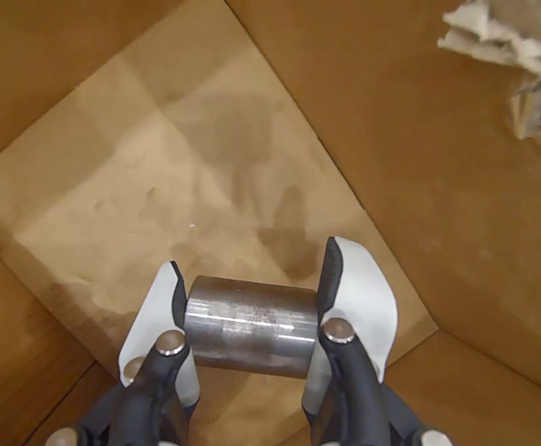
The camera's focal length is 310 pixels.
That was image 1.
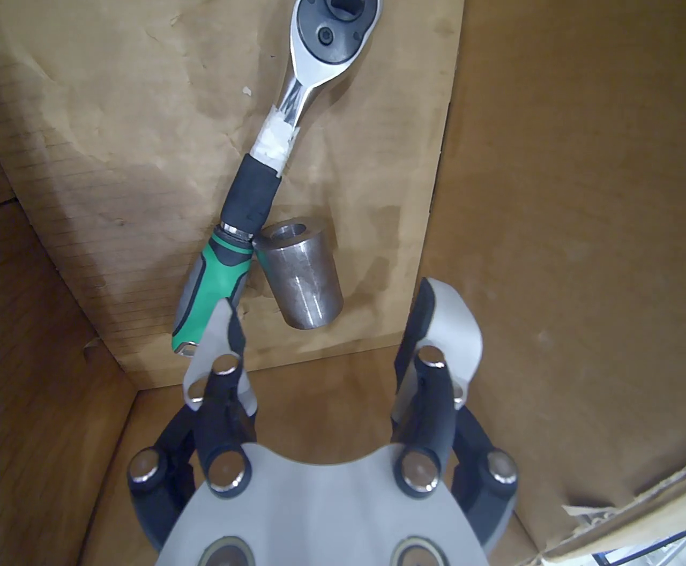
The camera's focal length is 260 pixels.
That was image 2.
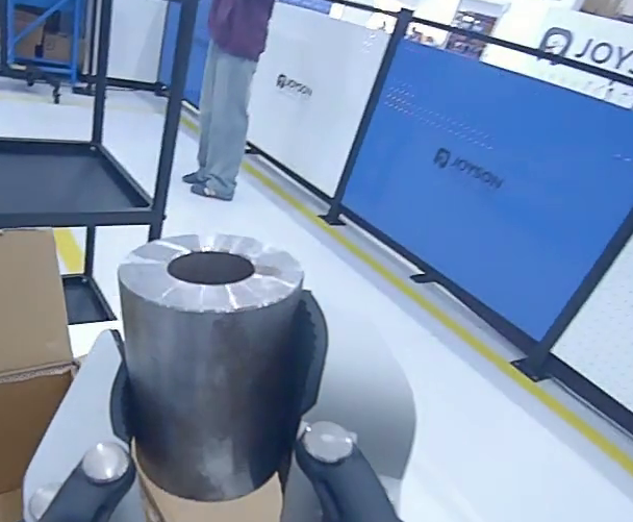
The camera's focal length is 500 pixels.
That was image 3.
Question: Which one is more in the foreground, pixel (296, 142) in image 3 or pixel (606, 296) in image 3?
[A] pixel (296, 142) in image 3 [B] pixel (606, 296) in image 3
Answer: B

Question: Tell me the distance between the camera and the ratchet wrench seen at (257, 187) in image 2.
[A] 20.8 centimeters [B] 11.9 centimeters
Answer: B

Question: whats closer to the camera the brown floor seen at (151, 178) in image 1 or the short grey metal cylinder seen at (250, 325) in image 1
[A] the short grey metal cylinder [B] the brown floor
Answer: A

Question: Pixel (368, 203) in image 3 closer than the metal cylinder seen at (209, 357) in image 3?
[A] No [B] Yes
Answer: A

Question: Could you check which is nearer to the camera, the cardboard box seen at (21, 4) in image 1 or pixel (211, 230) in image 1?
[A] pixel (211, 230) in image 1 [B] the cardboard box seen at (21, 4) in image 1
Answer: B

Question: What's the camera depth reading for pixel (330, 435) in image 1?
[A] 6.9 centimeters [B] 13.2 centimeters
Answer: A

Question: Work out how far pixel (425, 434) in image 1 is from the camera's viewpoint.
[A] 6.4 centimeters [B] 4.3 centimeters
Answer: A

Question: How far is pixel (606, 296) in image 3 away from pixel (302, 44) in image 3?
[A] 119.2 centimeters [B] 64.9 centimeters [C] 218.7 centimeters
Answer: C

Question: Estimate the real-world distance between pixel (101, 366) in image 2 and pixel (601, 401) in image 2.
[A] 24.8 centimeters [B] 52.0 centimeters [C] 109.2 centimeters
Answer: A

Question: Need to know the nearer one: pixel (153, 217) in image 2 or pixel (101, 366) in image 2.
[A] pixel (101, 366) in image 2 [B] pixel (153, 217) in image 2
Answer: B

